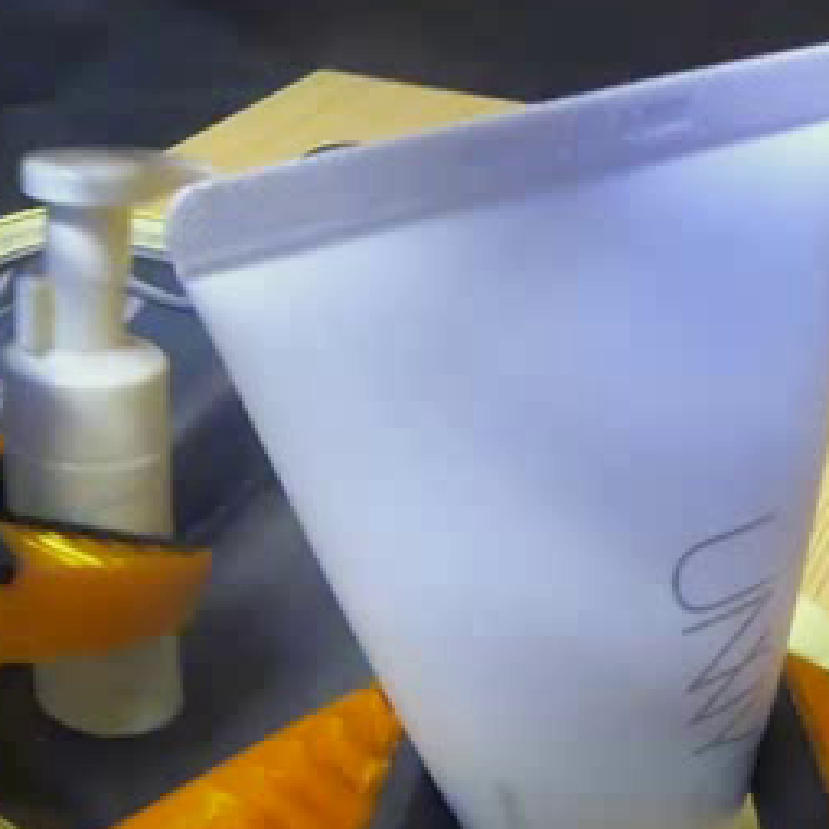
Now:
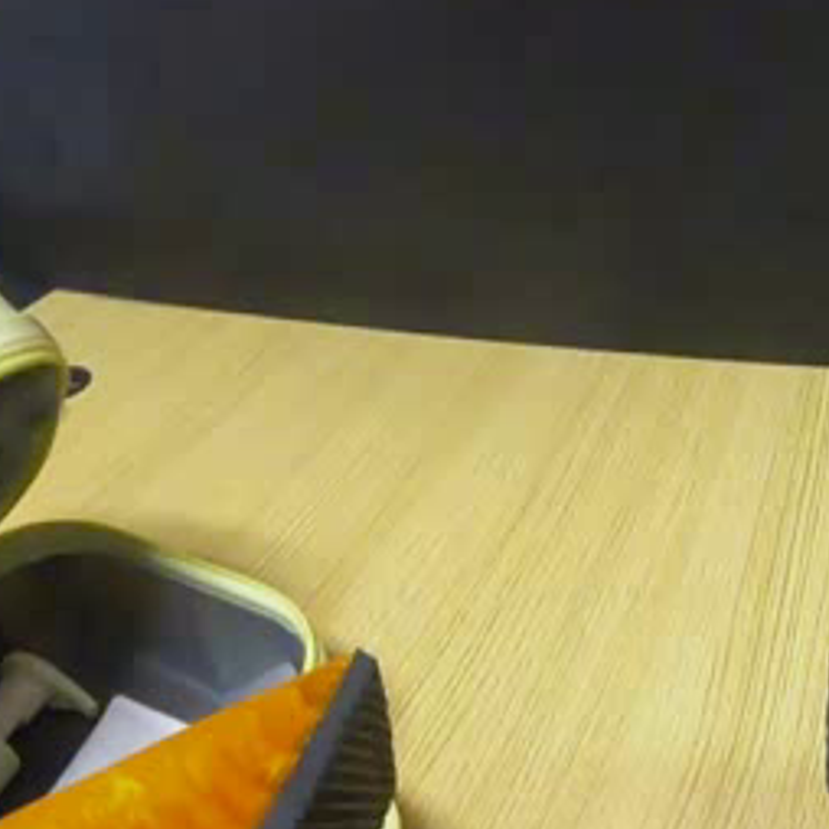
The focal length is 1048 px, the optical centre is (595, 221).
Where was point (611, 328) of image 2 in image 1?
out of view
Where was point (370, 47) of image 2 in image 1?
out of view
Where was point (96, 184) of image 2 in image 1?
out of view
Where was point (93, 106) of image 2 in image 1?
out of view
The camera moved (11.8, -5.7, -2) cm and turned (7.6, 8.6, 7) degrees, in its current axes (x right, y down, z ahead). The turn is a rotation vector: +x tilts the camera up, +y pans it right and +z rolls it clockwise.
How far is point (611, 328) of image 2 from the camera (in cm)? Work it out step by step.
Match in image 1: out of view, so can't triangulate
Depth: about 65.6 cm
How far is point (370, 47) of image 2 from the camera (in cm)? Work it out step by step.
Match in image 1: out of view, so can't triangulate
Depth: about 58.0 cm
